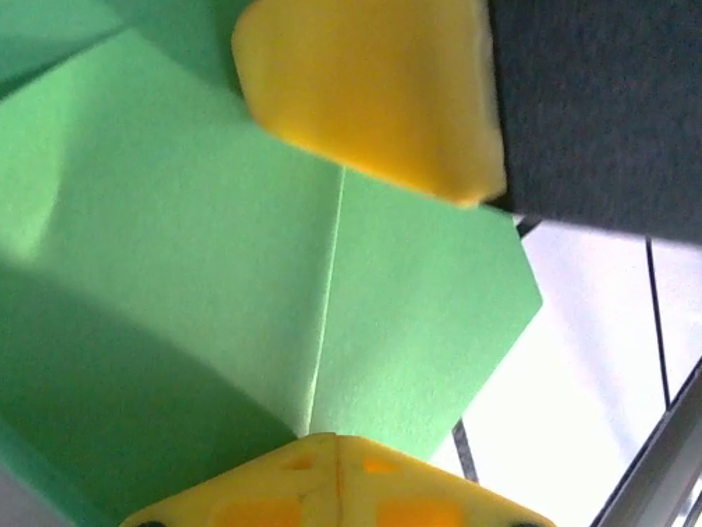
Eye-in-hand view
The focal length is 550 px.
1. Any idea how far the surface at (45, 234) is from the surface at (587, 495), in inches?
6.4
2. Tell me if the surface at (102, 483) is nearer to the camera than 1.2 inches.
no
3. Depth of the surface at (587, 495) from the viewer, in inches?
6.4
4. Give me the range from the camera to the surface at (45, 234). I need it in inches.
2.5
